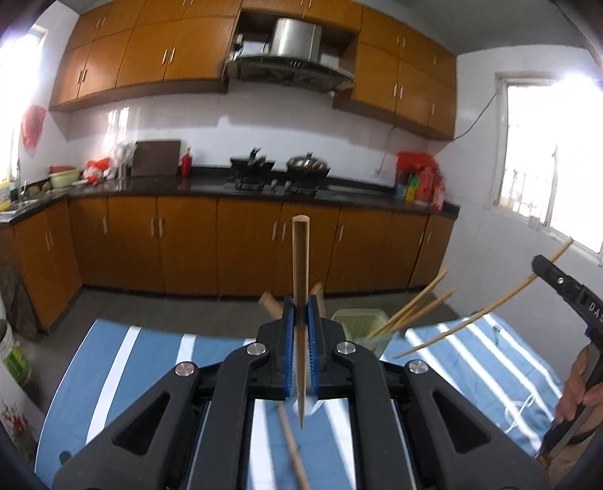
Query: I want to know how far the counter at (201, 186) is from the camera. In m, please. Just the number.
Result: 1.32
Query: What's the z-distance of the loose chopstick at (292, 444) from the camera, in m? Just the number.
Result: 0.24
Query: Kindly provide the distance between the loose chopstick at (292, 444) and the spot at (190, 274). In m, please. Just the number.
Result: 1.34
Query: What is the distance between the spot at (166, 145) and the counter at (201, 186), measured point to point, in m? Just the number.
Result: 0.62
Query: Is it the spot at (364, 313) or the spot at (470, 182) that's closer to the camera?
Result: spot at (364, 313)
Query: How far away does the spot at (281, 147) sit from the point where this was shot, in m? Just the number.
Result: 1.76
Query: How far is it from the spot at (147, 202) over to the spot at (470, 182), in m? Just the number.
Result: 2.43
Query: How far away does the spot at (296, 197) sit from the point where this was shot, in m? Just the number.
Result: 1.37
